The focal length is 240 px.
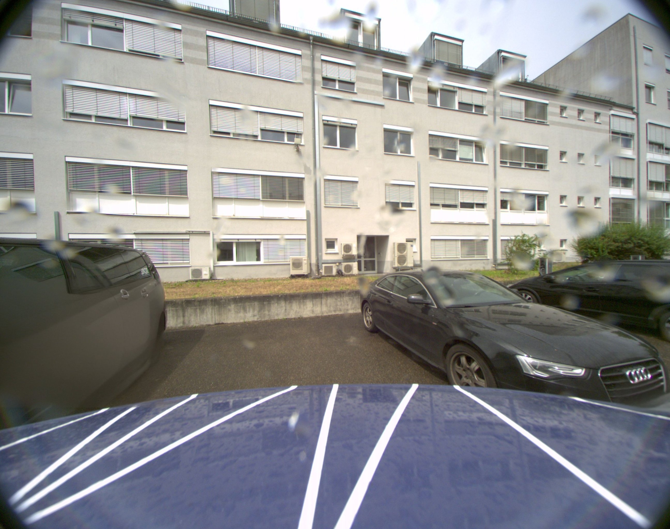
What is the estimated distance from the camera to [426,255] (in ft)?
44.7

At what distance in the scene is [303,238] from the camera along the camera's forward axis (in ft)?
38.6

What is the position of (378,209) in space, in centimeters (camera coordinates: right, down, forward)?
(228, -310, 1273)

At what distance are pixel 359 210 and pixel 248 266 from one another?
6.29 meters

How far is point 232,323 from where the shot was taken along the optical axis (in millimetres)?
5906

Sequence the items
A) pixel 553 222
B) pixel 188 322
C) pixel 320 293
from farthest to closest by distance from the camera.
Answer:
pixel 553 222, pixel 320 293, pixel 188 322

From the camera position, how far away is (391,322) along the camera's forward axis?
12.8 ft

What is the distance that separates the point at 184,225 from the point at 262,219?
3.35 metres

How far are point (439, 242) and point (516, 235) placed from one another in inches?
231

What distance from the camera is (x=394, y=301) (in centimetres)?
423

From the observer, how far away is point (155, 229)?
10143mm

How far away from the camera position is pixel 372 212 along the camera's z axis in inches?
498

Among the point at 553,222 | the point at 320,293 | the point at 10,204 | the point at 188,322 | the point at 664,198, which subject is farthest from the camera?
the point at 664,198

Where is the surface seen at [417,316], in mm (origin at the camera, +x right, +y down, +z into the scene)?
(1120, 680, 3266)

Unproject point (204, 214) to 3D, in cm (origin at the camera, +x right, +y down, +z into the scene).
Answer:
(-597, -237, 1061)

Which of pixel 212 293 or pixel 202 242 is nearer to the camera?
pixel 212 293

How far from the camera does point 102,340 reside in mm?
2938

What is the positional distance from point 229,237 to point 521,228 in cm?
1769

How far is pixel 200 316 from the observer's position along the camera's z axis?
18.7 feet

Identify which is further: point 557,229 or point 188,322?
point 557,229

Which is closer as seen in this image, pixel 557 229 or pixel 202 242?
pixel 202 242

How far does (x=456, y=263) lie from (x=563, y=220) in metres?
9.27

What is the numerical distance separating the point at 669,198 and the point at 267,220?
1264 inches
